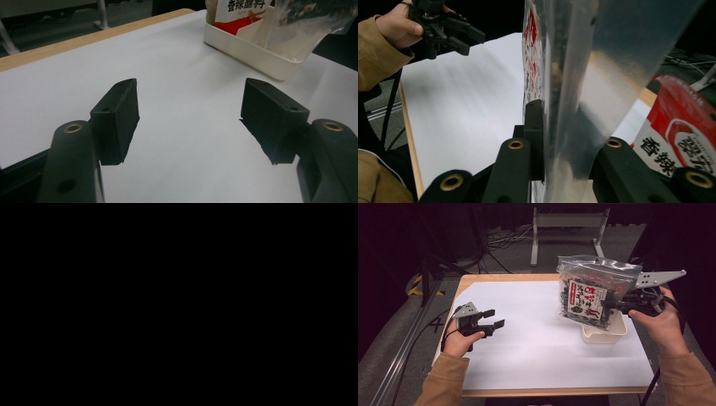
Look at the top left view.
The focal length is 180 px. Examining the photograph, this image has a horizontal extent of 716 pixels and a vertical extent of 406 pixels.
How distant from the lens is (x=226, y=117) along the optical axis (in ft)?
0.933

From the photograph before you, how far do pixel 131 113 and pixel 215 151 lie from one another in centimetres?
17.3

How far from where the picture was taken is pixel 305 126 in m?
0.076

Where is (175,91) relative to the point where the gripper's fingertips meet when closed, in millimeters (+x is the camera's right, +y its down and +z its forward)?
(-11, -14, 205)

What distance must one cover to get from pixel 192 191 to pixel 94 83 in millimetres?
222

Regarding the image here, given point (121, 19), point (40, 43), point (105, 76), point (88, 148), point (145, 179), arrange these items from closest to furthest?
point (88, 148), point (145, 179), point (105, 76), point (40, 43), point (121, 19)

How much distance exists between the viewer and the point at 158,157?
221 millimetres

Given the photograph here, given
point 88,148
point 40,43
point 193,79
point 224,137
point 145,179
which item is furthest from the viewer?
point 40,43

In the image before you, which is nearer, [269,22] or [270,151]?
[270,151]

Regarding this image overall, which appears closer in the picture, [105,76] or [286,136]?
[286,136]

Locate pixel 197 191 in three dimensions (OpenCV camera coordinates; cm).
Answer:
(2.0, 9.7, 19.8)

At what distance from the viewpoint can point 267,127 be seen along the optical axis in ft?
0.287

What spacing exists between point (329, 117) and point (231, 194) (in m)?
0.250

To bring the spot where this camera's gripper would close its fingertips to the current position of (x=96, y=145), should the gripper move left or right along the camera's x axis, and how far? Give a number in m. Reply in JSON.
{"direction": "left", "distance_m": 0.037}

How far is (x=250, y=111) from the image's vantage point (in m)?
0.101

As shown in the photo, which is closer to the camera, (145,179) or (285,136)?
(285,136)

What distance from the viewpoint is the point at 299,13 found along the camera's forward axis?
0.331m

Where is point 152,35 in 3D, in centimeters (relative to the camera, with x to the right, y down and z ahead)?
(-6.5, -16.1, 44.4)

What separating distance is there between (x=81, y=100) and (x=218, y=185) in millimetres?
220

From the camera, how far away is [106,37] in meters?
0.421

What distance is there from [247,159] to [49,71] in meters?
0.336

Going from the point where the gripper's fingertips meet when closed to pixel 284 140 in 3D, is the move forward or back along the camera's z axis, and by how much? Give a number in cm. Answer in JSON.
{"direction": "back", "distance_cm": 2.9}

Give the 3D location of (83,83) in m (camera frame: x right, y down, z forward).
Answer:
(-0.153, -0.028, 0.292)

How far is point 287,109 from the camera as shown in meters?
0.075

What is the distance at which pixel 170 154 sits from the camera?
0.227 meters

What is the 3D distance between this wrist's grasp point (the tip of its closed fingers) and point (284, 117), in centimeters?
5.2

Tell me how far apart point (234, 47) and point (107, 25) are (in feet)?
6.037
